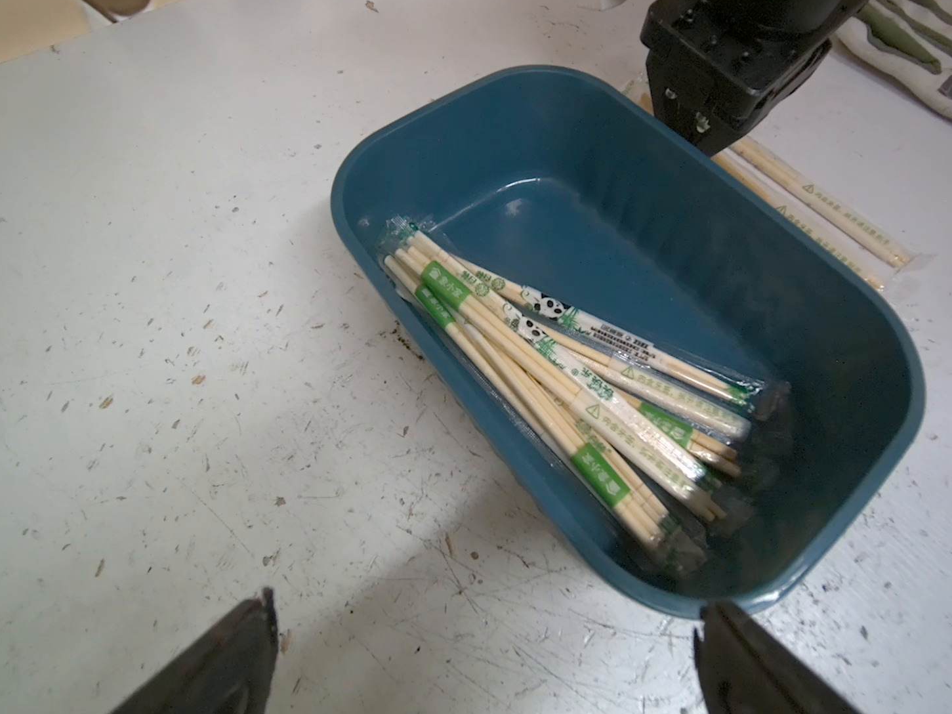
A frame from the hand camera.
Operator: Left or right: which way must the jaws travel to line up with the dark teal storage box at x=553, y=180?
1) left
2) right
Robot: 2) right
Operator: Approach-axis distance from fingertips to the dark teal storage box, please.
1) 84.0 cm
2) 14.5 cm
3) 46.7 cm
4) 26.0 cm
Robot: 4) 26.0 cm
Operator: Vertically, in the tool's frame, how far is it from the tool tip's line to the dark teal storage box?
1) up by 6.1 cm
2) down by 6.1 cm
Robot: 1) up by 6.1 cm
